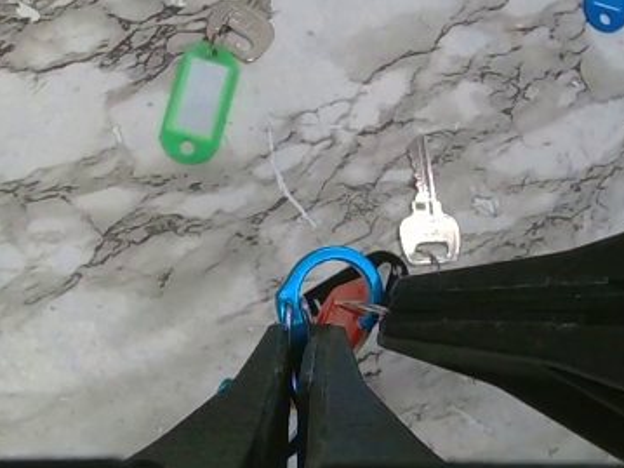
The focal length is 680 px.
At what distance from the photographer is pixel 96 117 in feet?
0.84

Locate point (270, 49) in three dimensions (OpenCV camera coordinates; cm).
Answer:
(-1.6, -7.3, 27.4)

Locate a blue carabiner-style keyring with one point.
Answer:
(327, 293)

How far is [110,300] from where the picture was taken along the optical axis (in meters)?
0.24

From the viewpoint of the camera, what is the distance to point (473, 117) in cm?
28.4

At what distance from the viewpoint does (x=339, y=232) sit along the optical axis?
265 millimetres

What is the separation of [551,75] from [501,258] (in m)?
0.09

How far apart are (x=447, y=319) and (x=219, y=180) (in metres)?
0.14

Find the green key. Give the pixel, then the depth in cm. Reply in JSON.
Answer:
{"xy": [204, 101], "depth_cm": 26.3}

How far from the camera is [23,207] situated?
9.69 inches

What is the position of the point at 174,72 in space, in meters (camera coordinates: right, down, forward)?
(-0.052, -0.062, 0.265)

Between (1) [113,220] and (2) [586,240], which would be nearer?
(1) [113,220]

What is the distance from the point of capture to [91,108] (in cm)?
25.7

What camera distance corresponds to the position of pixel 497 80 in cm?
28.9

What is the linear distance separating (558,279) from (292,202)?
15.3 centimetres

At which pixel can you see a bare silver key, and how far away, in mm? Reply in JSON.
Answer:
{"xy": [426, 223], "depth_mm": 271}

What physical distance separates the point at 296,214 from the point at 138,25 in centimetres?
9.5

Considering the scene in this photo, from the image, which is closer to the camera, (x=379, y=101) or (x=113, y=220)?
(x=113, y=220)

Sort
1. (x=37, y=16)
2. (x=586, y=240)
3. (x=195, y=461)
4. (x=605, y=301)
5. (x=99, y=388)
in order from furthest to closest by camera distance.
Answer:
(x=586, y=240)
(x=37, y=16)
(x=99, y=388)
(x=605, y=301)
(x=195, y=461)

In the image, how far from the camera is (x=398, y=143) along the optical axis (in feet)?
0.91
